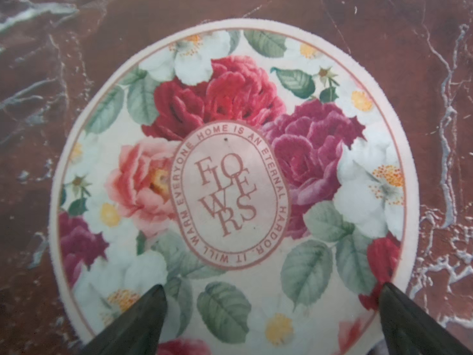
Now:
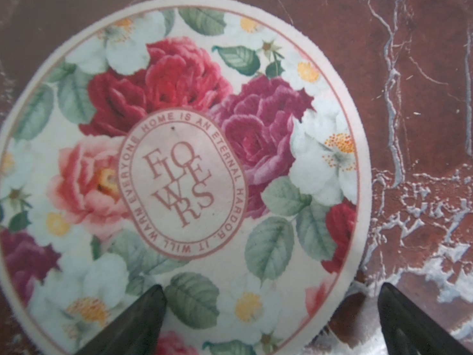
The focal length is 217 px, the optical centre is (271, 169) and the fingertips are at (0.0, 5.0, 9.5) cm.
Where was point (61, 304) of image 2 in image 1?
[103, 292]
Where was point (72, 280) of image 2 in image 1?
[115, 270]
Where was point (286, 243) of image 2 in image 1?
[324, 270]
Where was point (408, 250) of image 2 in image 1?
[456, 298]
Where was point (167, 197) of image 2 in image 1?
[212, 205]
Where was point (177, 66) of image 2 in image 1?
[237, 82]
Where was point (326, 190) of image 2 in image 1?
[370, 221]
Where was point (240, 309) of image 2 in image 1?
[270, 330]
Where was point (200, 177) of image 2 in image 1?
[246, 190]
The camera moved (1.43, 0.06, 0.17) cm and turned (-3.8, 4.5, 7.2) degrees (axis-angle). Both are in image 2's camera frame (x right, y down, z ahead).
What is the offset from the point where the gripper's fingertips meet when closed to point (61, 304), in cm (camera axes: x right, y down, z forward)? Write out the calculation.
Same point in image 1: (103, 292)
Lens distortion: small
Without the rotation = (103, 292) rotated by (3.8, -4.5, -7.2) degrees = (98, 302)
Disparity in x = 98 - 61 = 37 px
Pixels from centre = 98 - 271 = -173 px
Depth = (focal length * move right - pixels from centre * move ahead) / disparity = (217 * 1.43 - (-173) * 0.17) / 37 = (310.31 - (-29.41)) / 37 = 339.72 / 37 = 9.2 cm
Right of the camera: about -8.9 cm
Down from the camera: about 5.3 cm
From the fingertips = (right, down, depth) - fingertips = (-8.9, 5.3, 9.2) - (0.0, 5.0, 9.5) = (-8.9, 0.3, -0.3) cm
Between the fingers? no
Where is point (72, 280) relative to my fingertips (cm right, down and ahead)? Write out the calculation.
Same point in image 1: (115, 270)
Lens distortion: small
Without the rotation = (115, 270) rotated by (3.8, -4.5, -7.2) degrees = (107, 278)
Disparity in x = 107 - 72 = 35 px
Pixels from centre = 107 - 271 = -164 px
Depth = (focal length * move right - pixels from centre * move ahead) / disparity = (217 * 1.43 - (-164) * 0.17) / 35 = (310.31 - (-27.88)) / 35 = 338.19 / 35 = 9.7 cm
Right of the camera: about -8.9 cm
Down from the camera: about 4.6 cm
From the fingertips = (right, down, depth) - fingertips = (-8.9, 4.6, 9.7) - (0.0, 5.0, 9.5) = (-8.9, -0.4, 0.2) cm
Between the fingers? no
